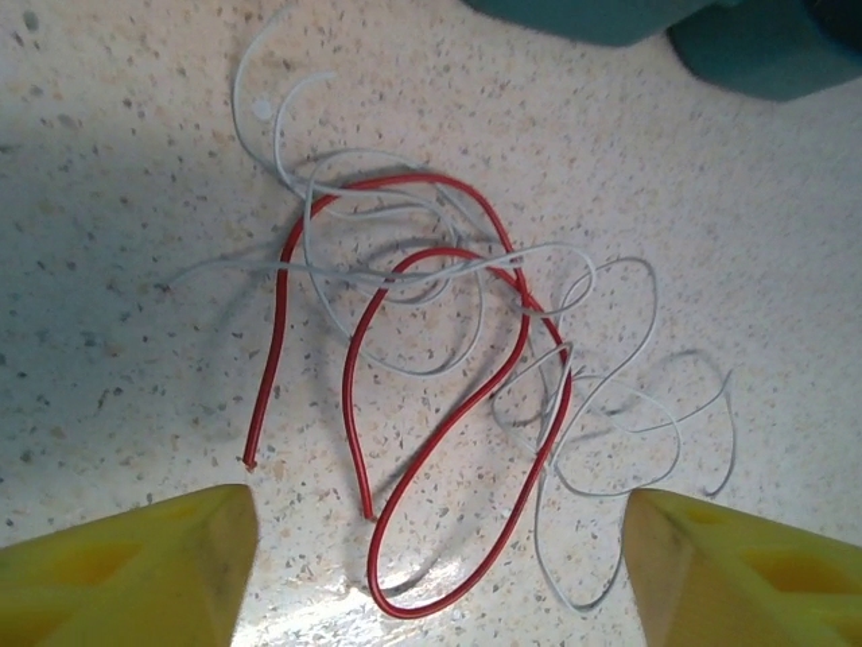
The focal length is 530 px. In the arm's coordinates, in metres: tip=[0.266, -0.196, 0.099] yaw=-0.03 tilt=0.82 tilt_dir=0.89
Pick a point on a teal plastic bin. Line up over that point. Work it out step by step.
Teal plastic bin: pixel (779, 50)
Where the gripper would land: (288, 464)
Error right in the picture ≈ 0.230 m
Error up in the picture ≈ 0.201 m
Picture right, in the arm's axes = (cos(yaw), sin(yaw)) = (cos(-0.03), sin(-0.03)) = (1.000, -0.030)
Picture up, in the arm's axes = (-sin(yaw), cos(yaw)) = (0.030, 1.000)
Move = error right × picture right + error up × picture up = 0.230 × (1.000, -0.030) + 0.201 × (0.030, 1.000) = (0.236, 0.194) m
Goal = tip + move = (0.266, -0.196) + (0.236, 0.194) = (0.502, -0.002) m
Length of the move = √(0.236² + 0.194²) = 0.306 m
Lined up already (within 0.02 m)? 0.306 ≥ 0.02, so no
